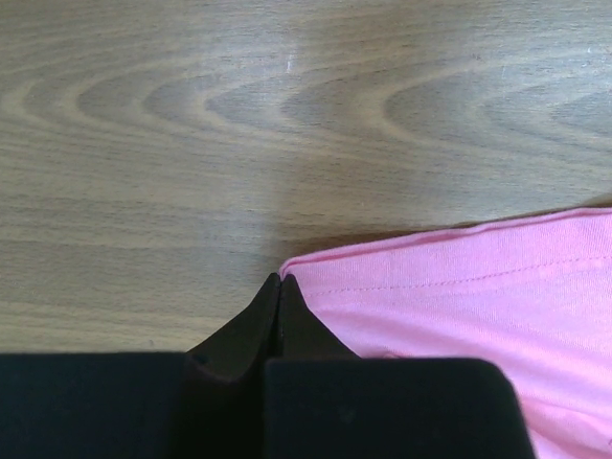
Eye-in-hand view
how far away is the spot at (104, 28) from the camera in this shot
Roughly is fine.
14 centimeters.

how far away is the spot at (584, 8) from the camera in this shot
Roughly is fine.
13 centimeters.

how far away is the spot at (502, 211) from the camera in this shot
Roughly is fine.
15 centimeters.

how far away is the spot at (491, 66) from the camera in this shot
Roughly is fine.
14 centimeters.

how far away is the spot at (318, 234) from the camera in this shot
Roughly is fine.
16 centimeters.

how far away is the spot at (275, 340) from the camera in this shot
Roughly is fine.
9 centimeters.

